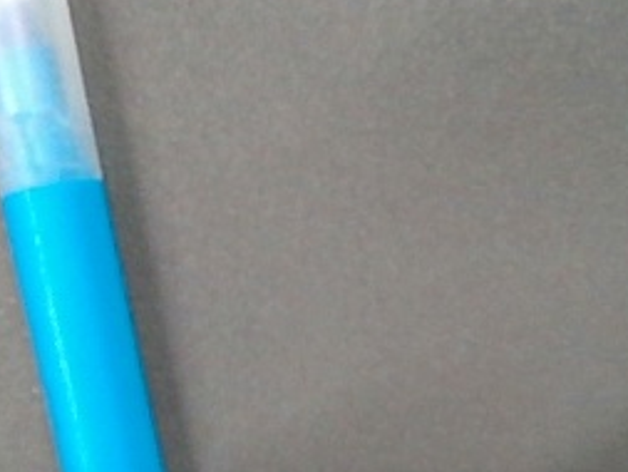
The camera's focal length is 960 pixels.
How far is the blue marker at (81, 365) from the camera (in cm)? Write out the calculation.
Real size ≈ 1.4 cm
Edge pixels: (41, 374), (138, 354)
Apparent size = √((138 - 41)² + (374 - 354)²) = 99 px
Depth = focal length · real size / apparent size = 960 · 1.4 / 99 = 13.6 cm
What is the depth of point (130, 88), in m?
0.141
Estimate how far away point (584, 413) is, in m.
0.146
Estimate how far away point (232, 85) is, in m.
0.140
